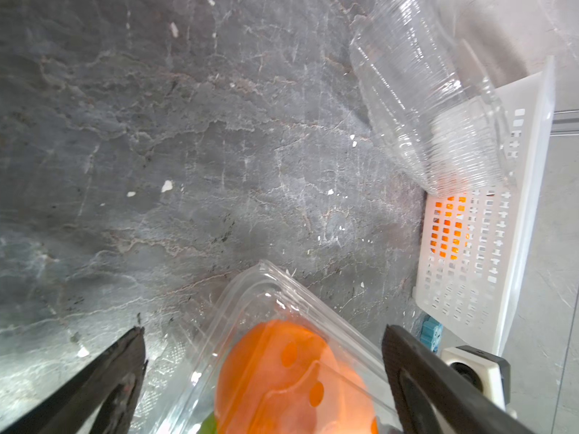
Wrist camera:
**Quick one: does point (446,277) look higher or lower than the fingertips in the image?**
Higher

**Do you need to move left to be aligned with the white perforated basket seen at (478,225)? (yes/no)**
No

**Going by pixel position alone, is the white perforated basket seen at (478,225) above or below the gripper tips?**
Above

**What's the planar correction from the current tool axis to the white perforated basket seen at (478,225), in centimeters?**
25.7 to the right; 6.2 down

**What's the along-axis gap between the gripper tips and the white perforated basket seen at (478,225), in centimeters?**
19.1

